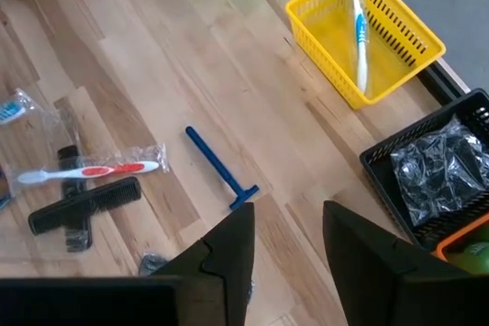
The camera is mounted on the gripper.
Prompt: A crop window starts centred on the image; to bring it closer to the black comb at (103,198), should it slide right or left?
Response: Left

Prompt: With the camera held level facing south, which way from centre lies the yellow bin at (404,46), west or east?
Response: West

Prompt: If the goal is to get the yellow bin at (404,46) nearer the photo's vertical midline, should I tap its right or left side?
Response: Right

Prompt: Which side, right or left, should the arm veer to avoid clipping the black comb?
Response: Right

